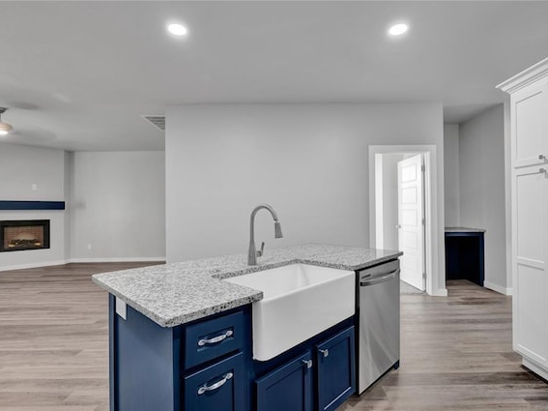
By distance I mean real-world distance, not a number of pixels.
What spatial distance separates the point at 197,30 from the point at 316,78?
1400 millimetres

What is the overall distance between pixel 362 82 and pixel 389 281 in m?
2.34

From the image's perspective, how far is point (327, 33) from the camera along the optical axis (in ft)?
7.93

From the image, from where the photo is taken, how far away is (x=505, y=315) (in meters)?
3.26

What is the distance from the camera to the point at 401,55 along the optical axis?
278 cm

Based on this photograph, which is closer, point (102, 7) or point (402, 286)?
point (102, 7)

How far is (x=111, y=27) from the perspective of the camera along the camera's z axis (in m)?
2.35

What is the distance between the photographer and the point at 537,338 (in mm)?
1994

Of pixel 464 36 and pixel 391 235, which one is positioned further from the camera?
pixel 391 235

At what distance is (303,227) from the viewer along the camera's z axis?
162 inches

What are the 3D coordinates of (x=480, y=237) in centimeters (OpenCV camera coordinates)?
(315, 48, 445)

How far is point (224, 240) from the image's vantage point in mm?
4116

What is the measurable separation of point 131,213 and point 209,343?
22.9ft

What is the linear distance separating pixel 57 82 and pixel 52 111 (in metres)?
1.31

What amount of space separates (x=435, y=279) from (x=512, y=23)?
9.75 ft

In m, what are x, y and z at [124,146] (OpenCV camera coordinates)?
(-3.37, -1.33, 6.81)

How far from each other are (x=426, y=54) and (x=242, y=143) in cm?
239

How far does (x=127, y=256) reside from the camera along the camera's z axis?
7331 millimetres

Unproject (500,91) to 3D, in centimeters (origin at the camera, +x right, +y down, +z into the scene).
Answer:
(284, -143, 366)

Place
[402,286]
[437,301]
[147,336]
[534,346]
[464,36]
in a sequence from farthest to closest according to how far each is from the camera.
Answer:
[402,286] > [437,301] > [464,36] > [534,346] > [147,336]

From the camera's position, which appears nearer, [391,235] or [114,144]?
[391,235]

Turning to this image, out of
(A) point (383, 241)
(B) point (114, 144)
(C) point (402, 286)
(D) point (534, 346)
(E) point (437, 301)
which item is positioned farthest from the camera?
(B) point (114, 144)

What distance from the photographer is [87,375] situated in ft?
7.53
